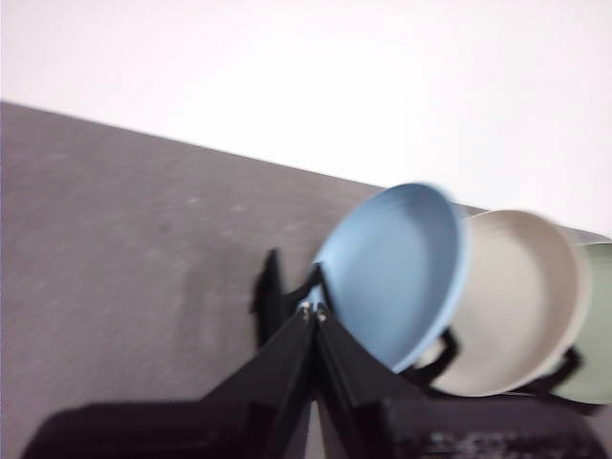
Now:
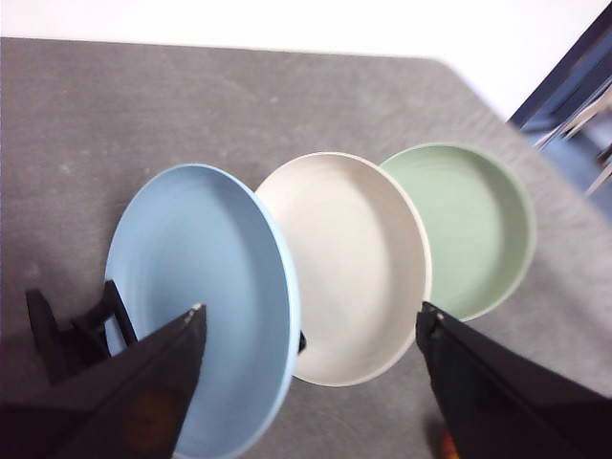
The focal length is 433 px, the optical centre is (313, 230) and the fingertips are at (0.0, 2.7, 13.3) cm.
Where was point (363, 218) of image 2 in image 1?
[527, 269]
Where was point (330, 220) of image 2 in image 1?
[499, 268]
